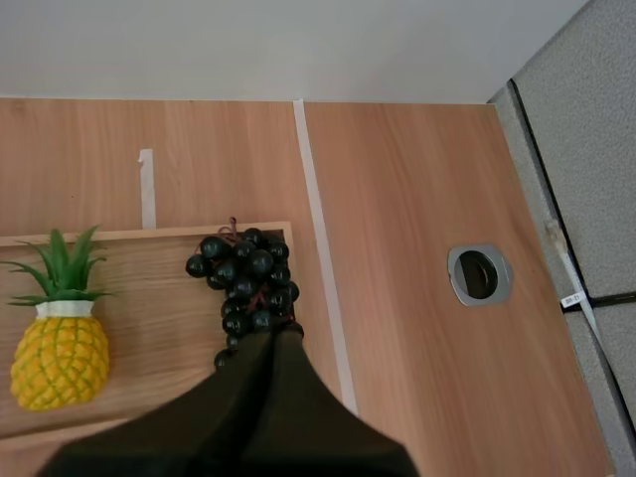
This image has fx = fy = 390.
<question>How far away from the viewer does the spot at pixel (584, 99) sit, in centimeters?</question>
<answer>That's 38.5 centimeters.</answer>
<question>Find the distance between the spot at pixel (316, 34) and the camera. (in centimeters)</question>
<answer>Around 35.0 centimeters.</answer>
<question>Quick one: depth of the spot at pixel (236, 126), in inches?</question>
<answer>It's roughly 16.2 inches from the lens.</answer>
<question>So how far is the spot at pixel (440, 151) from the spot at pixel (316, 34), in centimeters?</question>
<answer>Roughly 20.4 centimeters in a straight line.</answer>
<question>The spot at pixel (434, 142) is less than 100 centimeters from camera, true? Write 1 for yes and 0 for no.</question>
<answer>1</answer>
